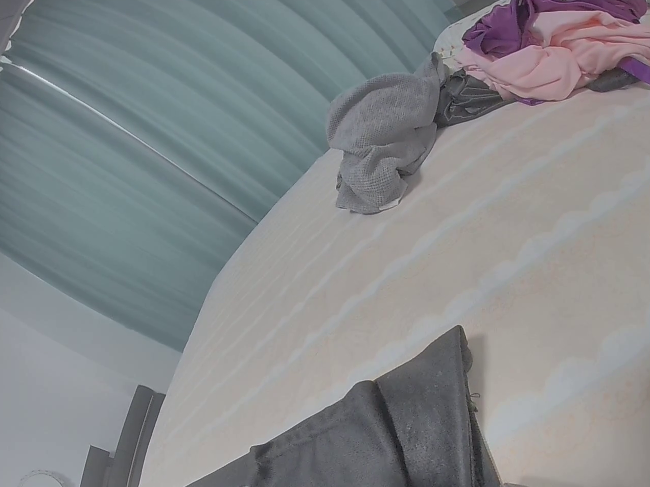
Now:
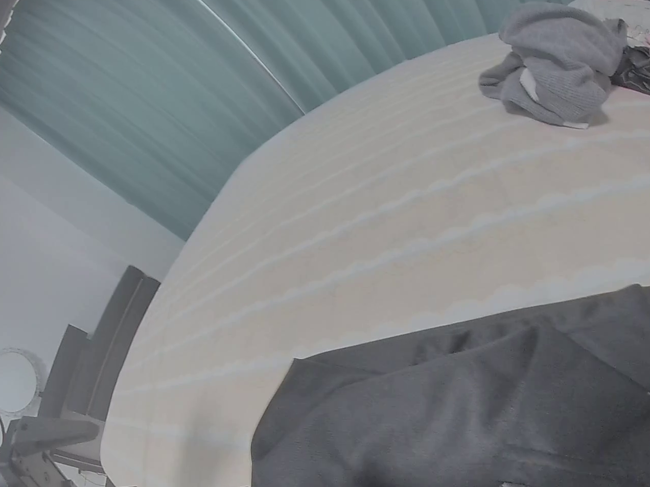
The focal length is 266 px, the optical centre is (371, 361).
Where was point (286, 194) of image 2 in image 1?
[229, 323]
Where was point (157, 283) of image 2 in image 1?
[163, 395]
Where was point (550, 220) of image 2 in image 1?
[343, 327]
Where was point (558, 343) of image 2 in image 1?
[313, 444]
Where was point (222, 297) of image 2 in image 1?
[193, 419]
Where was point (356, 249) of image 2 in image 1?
[252, 377]
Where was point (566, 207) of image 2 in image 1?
[356, 308]
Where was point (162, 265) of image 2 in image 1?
[168, 380]
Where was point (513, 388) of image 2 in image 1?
[289, 481]
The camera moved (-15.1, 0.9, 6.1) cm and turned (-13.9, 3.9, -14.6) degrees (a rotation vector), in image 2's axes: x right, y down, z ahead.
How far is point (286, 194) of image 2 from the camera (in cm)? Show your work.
In image 1: (229, 323)
Lens distortion: too large to triangulate
Depth by eye ≈ 41.9 cm
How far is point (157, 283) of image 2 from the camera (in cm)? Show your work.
In image 1: (163, 395)
Lens distortion: too large to triangulate
Depth by eye ≈ 178.3 cm
